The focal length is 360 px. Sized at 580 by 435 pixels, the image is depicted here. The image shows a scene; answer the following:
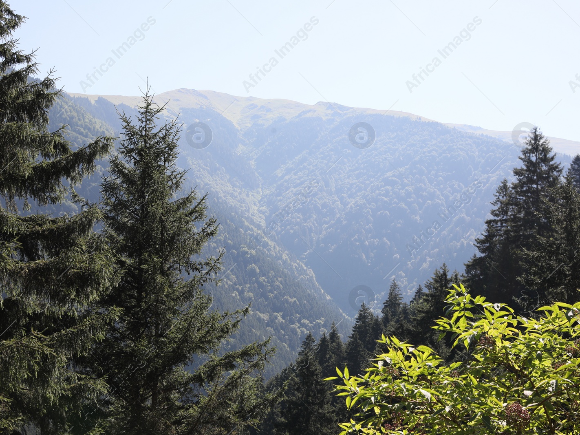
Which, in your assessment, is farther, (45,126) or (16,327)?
(45,126)

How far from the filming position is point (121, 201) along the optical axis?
27.9 feet

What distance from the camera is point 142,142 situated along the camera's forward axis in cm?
883

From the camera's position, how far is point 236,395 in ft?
25.9

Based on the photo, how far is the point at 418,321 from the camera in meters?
30.9

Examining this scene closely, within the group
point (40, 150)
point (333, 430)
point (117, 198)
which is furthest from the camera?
point (333, 430)

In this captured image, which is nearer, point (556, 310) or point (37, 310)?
point (556, 310)

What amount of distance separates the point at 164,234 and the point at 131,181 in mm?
1572

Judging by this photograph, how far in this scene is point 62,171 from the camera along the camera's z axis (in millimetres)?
6591

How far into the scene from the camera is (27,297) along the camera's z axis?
5171mm

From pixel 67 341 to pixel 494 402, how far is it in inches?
215

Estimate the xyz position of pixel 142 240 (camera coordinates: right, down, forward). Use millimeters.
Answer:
(-3459, 545, 8254)

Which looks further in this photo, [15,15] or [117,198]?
[117,198]

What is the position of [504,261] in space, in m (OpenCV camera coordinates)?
(17.21, 3.54, 29.08)

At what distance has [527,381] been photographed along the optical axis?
293cm

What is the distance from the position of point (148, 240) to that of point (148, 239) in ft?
0.18

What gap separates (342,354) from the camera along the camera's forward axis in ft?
170

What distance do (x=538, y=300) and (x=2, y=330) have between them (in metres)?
25.3

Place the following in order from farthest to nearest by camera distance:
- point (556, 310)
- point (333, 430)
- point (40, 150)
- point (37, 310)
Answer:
point (333, 430) → point (40, 150) → point (37, 310) → point (556, 310)

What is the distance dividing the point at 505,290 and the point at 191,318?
2737cm

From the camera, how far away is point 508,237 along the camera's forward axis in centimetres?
2965

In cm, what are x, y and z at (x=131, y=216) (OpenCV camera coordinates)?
(-385, -2, 853)

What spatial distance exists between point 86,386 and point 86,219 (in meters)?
2.79
